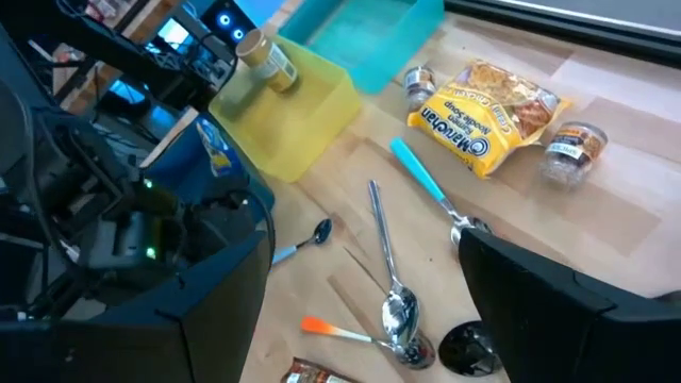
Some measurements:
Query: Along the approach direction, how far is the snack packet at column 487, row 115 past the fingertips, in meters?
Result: 0.28
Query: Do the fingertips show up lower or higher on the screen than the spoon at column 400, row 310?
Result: higher
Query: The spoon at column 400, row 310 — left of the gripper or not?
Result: no
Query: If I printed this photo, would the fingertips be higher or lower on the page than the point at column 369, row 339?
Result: higher
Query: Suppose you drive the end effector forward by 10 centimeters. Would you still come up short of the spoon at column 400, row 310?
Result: yes
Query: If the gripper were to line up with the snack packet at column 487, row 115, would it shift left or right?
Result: right
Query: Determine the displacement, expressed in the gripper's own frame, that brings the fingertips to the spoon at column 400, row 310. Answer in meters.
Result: 0.05 to the right, 0.18 down, 0.19 forward
